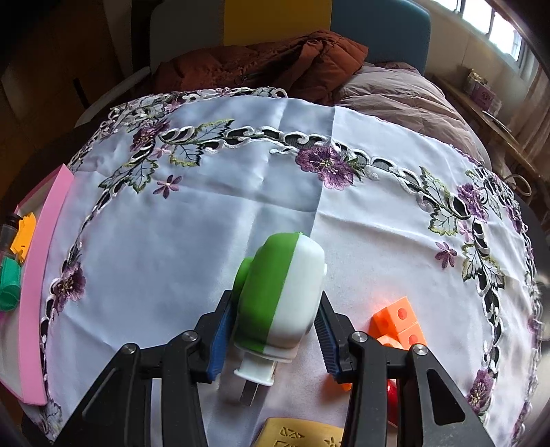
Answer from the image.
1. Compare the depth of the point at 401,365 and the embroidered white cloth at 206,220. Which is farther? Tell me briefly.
The embroidered white cloth at 206,220 is the farther one.
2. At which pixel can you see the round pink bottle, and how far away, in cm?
I can't spot any round pink bottle.
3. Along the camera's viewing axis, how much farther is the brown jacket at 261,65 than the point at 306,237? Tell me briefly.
Something like 27.4 centimetres.
